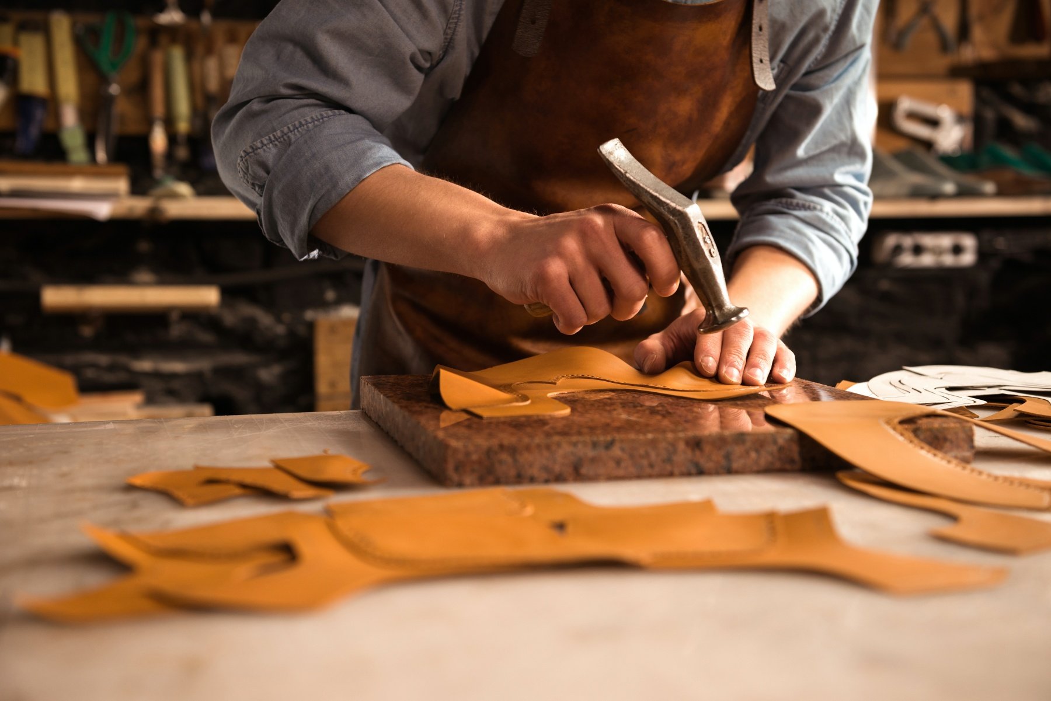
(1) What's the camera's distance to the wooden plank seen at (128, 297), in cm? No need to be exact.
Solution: 184 cm
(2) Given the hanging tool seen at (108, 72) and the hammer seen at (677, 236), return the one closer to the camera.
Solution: the hammer
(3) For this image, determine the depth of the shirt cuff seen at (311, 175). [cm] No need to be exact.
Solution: 94 cm
